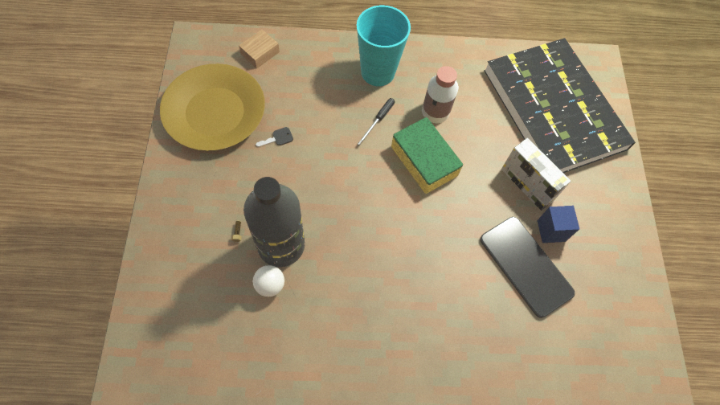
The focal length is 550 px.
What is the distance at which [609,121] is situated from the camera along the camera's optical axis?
2.897 ft

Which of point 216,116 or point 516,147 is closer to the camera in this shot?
point 516,147

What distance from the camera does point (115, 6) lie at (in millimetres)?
1932

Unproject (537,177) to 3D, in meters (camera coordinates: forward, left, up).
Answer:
(0.798, -0.259, 0.036)

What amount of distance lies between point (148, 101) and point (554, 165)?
1408 mm

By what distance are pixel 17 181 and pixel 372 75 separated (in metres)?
1.29

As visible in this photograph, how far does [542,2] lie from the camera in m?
2.03

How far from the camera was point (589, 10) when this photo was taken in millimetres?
2027

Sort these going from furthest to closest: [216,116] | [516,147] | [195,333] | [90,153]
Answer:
[90,153], [216,116], [516,147], [195,333]

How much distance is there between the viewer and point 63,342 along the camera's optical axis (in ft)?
4.77

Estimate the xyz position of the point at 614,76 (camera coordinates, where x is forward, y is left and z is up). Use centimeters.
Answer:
(95.2, -44.3, 21.9)

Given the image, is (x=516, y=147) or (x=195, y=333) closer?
(x=195, y=333)

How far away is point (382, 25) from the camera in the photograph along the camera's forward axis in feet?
2.88

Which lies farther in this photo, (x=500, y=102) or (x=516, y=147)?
(x=500, y=102)

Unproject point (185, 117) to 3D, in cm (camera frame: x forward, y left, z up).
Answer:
(87.3, 27.9, 13.6)

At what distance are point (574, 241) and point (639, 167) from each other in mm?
180

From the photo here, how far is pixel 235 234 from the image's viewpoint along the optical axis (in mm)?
791

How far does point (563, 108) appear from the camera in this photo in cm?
88.9

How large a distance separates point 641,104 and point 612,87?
3.491ft

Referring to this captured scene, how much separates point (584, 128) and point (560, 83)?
9.1 cm

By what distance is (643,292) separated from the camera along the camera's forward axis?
31.21 inches

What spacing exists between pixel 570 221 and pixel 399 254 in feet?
0.81

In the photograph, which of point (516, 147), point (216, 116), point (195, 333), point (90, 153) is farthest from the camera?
point (90, 153)
